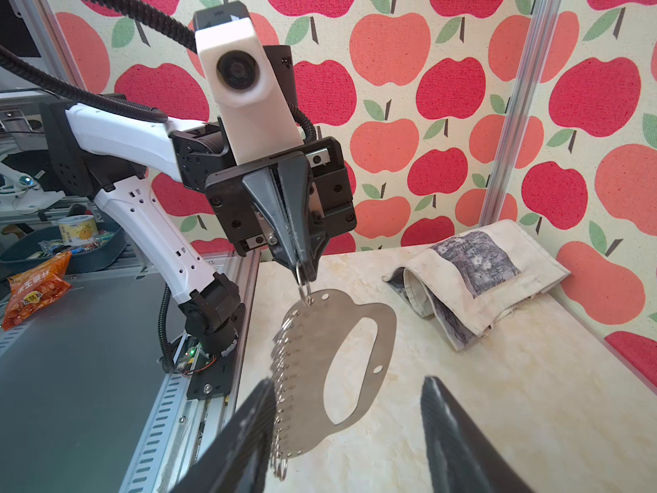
The estimated depth of the spot at pixel column 627, row 25 from the camera is 0.439 m.
The z-distance from the camera to the spot at pixel column 83, row 179 is 0.374 m.
The estimated depth of the spot at pixel column 419, row 245 from the camera is 0.904 m.
Between the spot at pixel column 277, row 165 and the spot at pixel column 22, row 273, the one that lies farther from the camera is the spot at pixel column 22, row 273.
The spot at pixel column 243, row 164 appears at a camera distance of 0.198 m.
The spot at pixel column 203, row 33 sits 0.136 m from the camera.
The spot at pixel column 83, row 179 lies at a distance from the spot at pixel column 277, row 165 of about 0.340 m.
